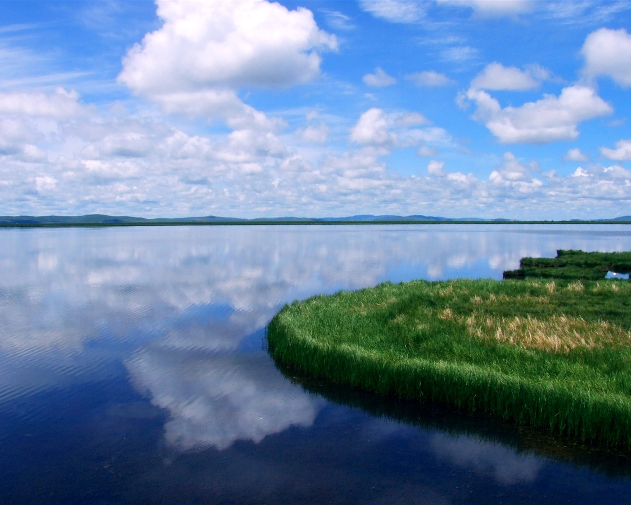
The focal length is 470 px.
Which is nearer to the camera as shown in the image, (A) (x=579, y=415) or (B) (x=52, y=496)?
(B) (x=52, y=496)

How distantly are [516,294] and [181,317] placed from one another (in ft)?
69.3

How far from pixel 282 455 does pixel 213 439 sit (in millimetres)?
2288

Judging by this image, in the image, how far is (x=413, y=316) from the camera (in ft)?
80.2

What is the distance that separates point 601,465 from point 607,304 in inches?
621

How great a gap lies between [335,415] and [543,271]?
111 ft

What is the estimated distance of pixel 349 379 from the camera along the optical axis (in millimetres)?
18297

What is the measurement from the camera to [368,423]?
15375 millimetres

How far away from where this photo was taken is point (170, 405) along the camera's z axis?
1658 cm

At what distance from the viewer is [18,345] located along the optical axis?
23.8 metres

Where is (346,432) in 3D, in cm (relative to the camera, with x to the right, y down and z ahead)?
(98, 562, 1476)

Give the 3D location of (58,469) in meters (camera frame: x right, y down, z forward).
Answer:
(-6.70, 5.67, 12.33)

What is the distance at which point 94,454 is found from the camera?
13102 mm

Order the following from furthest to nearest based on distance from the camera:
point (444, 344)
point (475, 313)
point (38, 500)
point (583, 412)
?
point (475, 313), point (444, 344), point (583, 412), point (38, 500)

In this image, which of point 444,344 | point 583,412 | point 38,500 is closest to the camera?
point 38,500

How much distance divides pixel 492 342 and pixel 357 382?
19.3ft

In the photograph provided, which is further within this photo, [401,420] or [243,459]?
[401,420]

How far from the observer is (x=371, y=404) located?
54.7 feet

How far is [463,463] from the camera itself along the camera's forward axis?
13.0 m

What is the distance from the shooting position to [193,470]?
40.7 feet

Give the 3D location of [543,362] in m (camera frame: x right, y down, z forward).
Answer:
(8.13, 3.90, 16.80)

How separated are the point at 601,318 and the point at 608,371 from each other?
779 centimetres

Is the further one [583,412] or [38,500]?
[583,412]
